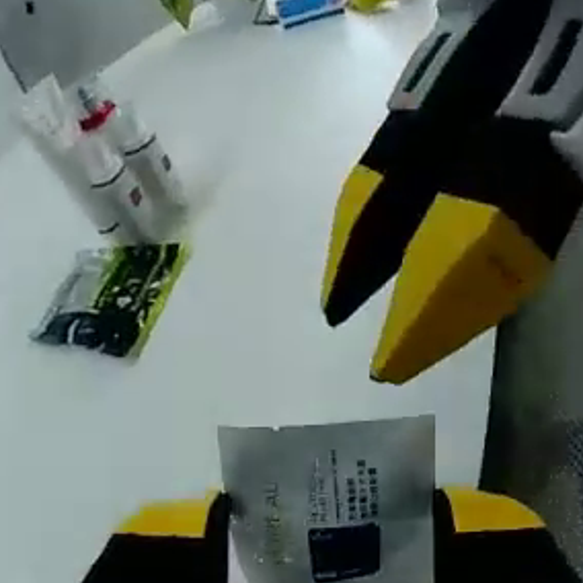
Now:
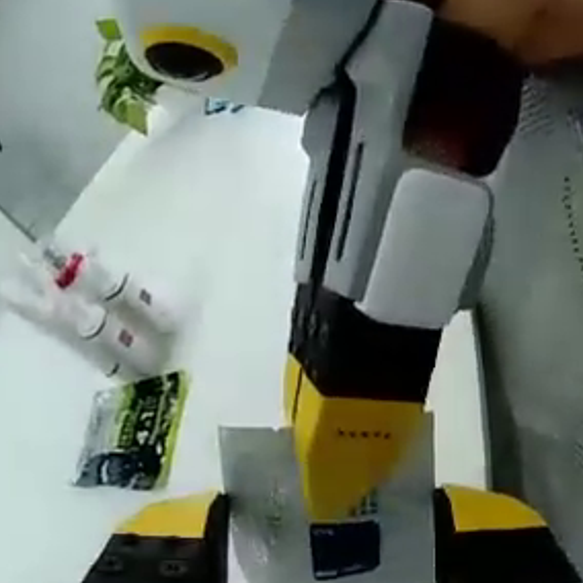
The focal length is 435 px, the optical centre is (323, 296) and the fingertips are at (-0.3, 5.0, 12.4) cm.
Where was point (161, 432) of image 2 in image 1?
[146, 300]
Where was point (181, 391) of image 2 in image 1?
[177, 263]
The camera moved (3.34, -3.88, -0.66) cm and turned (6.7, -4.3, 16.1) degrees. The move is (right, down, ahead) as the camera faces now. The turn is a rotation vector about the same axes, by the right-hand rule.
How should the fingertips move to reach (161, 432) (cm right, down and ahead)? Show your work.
Same point in image 1: (146, 300)
Lens distortion: too large to triangulate
Depth by eye ≈ 34.3 cm
Right of the camera ≈ -14.0 cm
Down from the camera ≈ 11.6 cm
From the fingertips = (right, down, depth) - fingertips = (-14.0, 11.6, 34.3) - (-0.3, 5.0, 12.4) = (-13.7, 6.6, 21.9) cm
Between the fingers? no
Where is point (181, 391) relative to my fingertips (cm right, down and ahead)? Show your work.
Same point in image 1: (177, 263)
Lens distortion: too large to triangulate
Depth by eye ≈ 36.2 cm
Right of the camera ≈ -12.5 cm
Down from the camera ≈ 8.3 cm
From the fingertips = (right, down, depth) - fingertips = (-12.5, 8.3, 36.2) - (-0.3, 5.0, 12.4) = (-12.2, 3.3, 23.8) cm
Between the fingers? no
